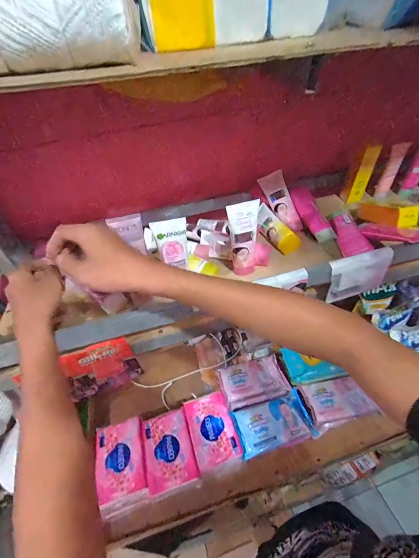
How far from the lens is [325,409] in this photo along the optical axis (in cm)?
63.0

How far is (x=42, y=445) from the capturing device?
0.269 m

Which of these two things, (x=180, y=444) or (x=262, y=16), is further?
(x=180, y=444)

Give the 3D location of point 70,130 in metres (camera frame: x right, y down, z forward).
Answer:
(-0.299, -0.319, 0.560)

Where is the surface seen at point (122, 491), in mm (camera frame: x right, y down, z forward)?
(-187, 460, 565)

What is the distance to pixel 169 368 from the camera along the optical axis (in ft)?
2.868

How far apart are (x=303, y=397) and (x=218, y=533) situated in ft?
2.888

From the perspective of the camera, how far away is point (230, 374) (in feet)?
2.341

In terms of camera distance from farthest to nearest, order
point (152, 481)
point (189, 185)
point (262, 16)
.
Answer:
point (189, 185) > point (152, 481) > point (262, 16)

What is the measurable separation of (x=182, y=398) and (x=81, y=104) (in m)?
0.787

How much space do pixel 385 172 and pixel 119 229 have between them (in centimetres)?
66.0

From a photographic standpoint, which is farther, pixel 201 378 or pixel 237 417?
pixel 201 378

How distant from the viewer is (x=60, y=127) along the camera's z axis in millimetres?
551

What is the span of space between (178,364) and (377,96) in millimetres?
856

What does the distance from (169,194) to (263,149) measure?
26.5 cm

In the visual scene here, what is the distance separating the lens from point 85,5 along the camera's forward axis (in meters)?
0.209

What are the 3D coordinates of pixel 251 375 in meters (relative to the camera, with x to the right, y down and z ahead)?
(0.112, 0.261, 0.707)

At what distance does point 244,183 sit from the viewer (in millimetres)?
653

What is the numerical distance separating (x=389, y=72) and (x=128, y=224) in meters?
0.528

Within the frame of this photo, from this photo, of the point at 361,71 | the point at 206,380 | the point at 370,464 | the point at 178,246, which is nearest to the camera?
the point at 178,246

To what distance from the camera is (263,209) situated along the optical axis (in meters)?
0.634

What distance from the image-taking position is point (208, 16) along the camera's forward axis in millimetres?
273

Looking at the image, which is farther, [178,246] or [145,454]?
[145,454]
